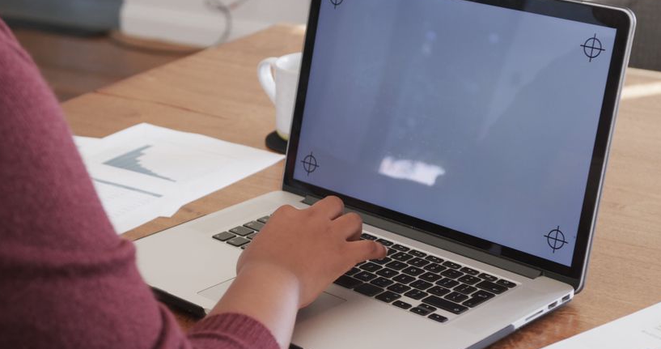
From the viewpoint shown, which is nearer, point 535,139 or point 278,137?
point 535,139

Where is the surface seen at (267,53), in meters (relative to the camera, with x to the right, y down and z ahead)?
(-0.11, -0.21, 1.55)

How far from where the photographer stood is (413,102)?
0.90m

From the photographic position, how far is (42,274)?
0.47 m

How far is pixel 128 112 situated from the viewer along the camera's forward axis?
1317 mm

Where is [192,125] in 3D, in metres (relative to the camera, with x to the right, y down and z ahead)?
(-0.19, -0.07, 1.27)

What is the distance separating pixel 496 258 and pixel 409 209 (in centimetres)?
10

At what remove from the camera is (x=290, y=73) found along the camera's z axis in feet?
3.68

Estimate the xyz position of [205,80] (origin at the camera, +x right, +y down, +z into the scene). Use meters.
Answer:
(-0.20, -0.15, 1.44)

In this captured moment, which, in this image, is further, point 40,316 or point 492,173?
point 492,173

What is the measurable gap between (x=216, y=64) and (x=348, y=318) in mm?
850

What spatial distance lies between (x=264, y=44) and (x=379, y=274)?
0.86 metres

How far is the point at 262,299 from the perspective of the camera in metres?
0.68

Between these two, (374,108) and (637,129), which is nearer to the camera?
(374,108)

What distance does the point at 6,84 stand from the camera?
46cm

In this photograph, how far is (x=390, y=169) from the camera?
919 mm

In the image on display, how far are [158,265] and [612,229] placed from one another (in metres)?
0.48

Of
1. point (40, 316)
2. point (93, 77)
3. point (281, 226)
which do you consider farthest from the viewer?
point (93, 77)

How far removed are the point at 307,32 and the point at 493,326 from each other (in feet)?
1.33

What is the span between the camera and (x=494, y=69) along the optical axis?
2.79 feet

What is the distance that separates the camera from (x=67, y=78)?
3603 millimetres

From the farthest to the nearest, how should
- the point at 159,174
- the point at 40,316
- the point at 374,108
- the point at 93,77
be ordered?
the point at 93,77
the point at 159,174
the point at 374,108
the point at 40,316

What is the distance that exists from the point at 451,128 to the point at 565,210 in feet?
0.46
